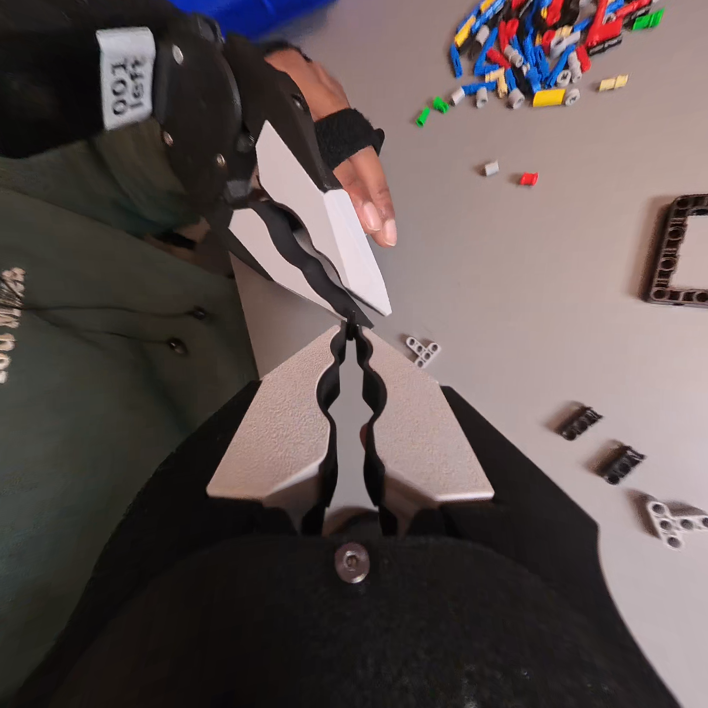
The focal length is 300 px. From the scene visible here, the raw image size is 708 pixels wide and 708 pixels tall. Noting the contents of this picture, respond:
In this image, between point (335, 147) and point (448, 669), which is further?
point (335, 147)

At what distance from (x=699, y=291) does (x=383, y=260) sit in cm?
18.5

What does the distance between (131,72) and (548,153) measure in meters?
0.233

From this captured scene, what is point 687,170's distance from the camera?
0.160 m

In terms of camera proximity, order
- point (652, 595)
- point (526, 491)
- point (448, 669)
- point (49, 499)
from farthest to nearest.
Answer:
point (49, 499) → point (652, 595) → point (526, 491) → point (448, 669)

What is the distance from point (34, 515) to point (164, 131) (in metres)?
0.240

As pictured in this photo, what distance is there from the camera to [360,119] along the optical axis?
0.150 m

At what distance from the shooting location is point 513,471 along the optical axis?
6.9 cm

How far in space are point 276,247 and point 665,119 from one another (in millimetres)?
228

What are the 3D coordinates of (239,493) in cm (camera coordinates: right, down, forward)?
(-2.5, 3.0, 6.4)

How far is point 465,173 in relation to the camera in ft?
0.716

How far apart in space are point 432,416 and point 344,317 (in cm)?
9.3

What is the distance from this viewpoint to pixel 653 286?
16.0 centimetres

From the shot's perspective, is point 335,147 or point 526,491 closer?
point 526,491

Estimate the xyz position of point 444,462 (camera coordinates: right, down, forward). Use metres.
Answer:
(0.021, 0.026, 0.071)

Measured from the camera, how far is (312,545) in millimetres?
52

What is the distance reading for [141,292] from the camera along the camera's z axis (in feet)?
0.951

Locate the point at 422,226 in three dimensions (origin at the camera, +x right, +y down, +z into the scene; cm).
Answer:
(5.3, -10.0, 23.4)

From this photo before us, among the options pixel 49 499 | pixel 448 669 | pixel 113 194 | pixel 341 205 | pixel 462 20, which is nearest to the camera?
pixel 448 669

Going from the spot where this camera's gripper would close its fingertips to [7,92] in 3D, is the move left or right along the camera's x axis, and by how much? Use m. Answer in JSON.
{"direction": "left", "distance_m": 0.114}

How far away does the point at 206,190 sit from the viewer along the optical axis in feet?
0.543

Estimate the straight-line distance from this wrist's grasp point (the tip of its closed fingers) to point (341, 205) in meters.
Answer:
0.057

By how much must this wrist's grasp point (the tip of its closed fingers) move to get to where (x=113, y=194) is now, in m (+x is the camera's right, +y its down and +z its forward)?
(-0.256, -0.155, 0.164)

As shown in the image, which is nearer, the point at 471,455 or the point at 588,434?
the point at 471,455

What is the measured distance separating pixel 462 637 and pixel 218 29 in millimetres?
217

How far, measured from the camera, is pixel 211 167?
156mm

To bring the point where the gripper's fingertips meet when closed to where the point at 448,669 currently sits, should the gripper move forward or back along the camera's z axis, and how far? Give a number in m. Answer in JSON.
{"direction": "back", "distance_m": 0.114}
